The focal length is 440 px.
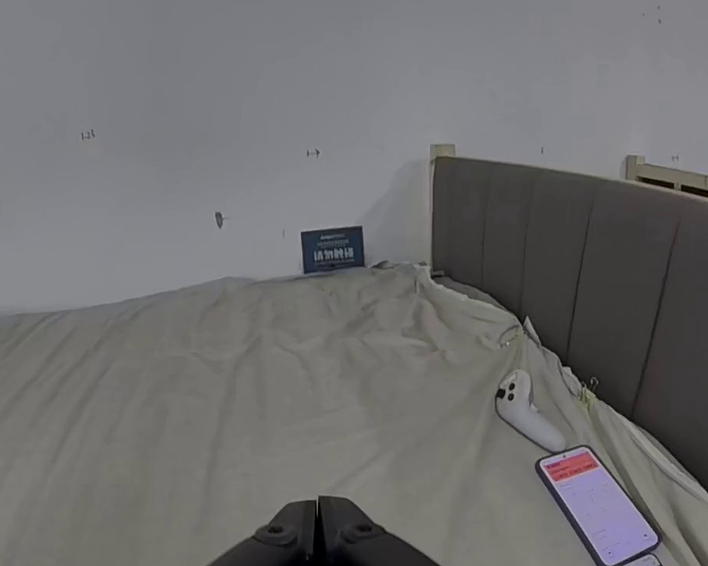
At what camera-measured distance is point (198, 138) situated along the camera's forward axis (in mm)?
1078

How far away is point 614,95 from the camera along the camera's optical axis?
4.280 ft

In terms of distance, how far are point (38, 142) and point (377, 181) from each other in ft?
3.169

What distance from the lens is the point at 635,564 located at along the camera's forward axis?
0.306 m

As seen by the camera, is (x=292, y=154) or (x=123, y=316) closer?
(x=123, y=316)

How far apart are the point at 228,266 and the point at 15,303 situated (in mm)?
681

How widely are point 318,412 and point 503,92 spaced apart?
1124 millimetres

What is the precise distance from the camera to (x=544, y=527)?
1.236ft

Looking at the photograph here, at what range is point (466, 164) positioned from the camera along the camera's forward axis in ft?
3.116

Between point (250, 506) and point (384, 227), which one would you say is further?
point (384, 227)

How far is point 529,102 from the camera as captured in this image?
125.2 cm

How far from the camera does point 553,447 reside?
18.51 inches

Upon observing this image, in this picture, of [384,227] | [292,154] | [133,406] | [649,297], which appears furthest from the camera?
[384,227]

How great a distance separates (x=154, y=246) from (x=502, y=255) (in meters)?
0.893

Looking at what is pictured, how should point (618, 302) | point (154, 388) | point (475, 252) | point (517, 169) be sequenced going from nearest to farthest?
point (618, 302), point (154, 388), point (517, 169), point (475, 252)

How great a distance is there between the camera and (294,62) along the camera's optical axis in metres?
1.077

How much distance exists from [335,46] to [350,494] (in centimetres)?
108.7

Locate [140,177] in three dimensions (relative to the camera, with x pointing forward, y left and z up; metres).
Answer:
(1.068, 0.569, 0.290)

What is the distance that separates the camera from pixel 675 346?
410 millimetres

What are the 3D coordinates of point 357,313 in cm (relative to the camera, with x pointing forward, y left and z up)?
(88.5, -0.8, -6.1)

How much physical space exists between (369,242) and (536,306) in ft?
2.124

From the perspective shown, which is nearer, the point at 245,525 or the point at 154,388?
the point at 245,525

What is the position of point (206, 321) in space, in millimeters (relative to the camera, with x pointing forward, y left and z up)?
(908, 318, -81)
